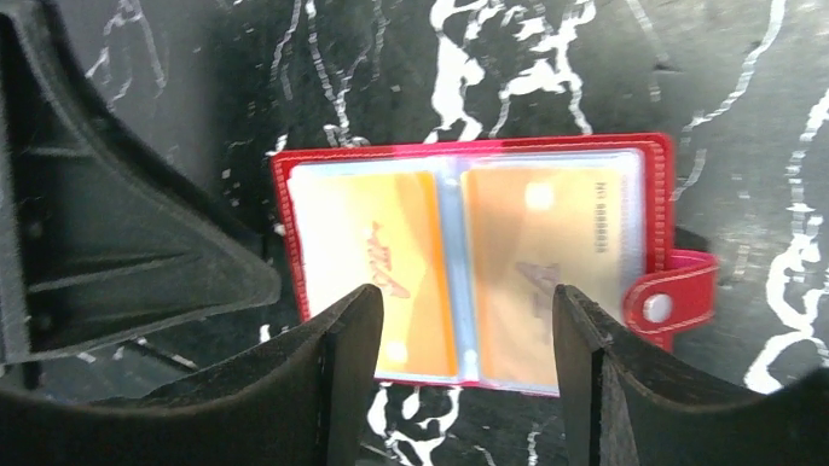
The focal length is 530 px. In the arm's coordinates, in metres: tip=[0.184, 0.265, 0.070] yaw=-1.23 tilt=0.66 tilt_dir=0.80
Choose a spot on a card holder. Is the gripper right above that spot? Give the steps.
Card holder: pixel (477, 222)
Going straight down, the gripper lands at: (509, 249)
Gap right in the image ≈ -0.013 m
Gap up in the image ≈ 0.009 m
Image right, in the arm's axes = (cos(yaw), sin(yaw)) = (cos(-1.23), sin(-1.23)) = (0.334, -0.942)
Image up, in the arm's axes = (-sin(yaw), cos(yaw)) = (0.942, 0.334)
Move = gap right · image right + gap up · image up = -0.013 · (0.334, -0.942) + 0.009 · (0.942, 0.334) = (0.004, 0.015) m
Goal = tip + move = (0.184, 0.265) + (0.004, 0.015) = (0.188, 0.280) m
Distance to move = √(0.004² + 0.015²) = 0.016 m
Lined up (within 0.02 m)? 0.016 < 0.02, so yes
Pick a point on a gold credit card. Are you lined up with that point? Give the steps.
Gold credit card: pixel (541, 210)
Going straight down, the gripper lands at: (509, 249)
Gap right in the image ≈ 0.011 m
Gap up in the image ≈ 0.015 m
Image right, in the arm's axes = (cos(yaw), sin(yaw)) = (cos(-1.23), sin(-1.23)) = (0.334, -0.942)
Image up, in the arm's axes = (-sin(yaw), cos(yaw)) = (0.942, 0.334)
Move = gap right · image right + gap up · image up = 0.011 · (0.334, -0.942) + 0.015 · (0.942, 0.334) = (0.018, -0.005) m
Goal = tip + move = (0.184, 0.265) + (0.018, -0.005) = (0.202, 0.260) m
Distance to move = √(0.018² + (-0.005)²) = 0.019 m
Lined up (within 0.02 m)? 0.019 < 0.02, so yes
